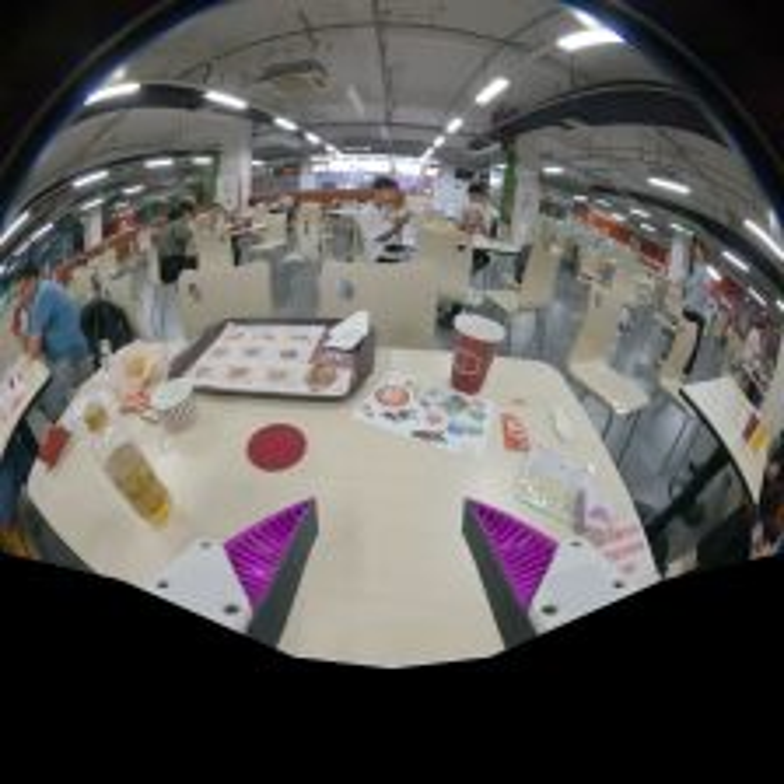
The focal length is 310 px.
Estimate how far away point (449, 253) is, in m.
1.633
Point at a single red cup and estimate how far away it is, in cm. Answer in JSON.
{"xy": [477, 351], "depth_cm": 48.5}
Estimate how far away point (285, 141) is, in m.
5.177
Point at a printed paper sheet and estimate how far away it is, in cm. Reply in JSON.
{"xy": [428, 411], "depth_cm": 50.1}
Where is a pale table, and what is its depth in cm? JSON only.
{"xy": [369, 526], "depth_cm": 32.8}
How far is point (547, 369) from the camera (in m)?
0.648
